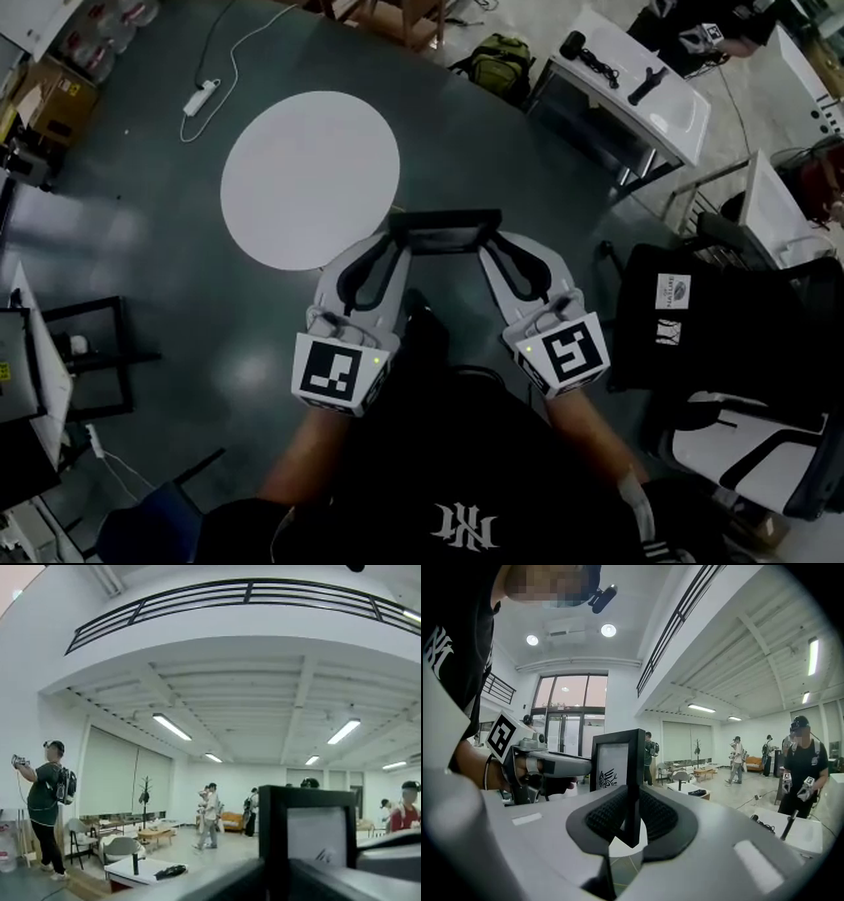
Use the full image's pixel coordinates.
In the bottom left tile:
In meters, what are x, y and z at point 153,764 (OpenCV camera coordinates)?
(-1.798, 0.902, 5.569)

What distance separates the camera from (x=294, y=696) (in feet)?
7.748

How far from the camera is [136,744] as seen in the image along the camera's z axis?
4.954 meters

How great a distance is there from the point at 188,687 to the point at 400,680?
2837mm

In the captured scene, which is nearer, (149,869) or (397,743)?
(149,869)

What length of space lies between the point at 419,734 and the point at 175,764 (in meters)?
7.270

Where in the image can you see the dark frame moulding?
(273,834)

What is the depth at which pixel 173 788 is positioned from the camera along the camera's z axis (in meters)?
6.011

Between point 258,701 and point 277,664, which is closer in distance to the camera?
point 277,664

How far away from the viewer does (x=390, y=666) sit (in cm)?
103.1

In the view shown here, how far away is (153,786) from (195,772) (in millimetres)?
1475

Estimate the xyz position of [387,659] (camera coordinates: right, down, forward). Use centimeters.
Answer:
(141.5, -76.5, 99.4)

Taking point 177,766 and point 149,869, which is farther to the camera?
point 177,766

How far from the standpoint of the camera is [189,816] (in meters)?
5.729

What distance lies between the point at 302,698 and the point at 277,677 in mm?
485

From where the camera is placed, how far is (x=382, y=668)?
1102 millimetres

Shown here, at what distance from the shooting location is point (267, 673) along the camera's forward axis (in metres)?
2.062

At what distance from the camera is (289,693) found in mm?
2345
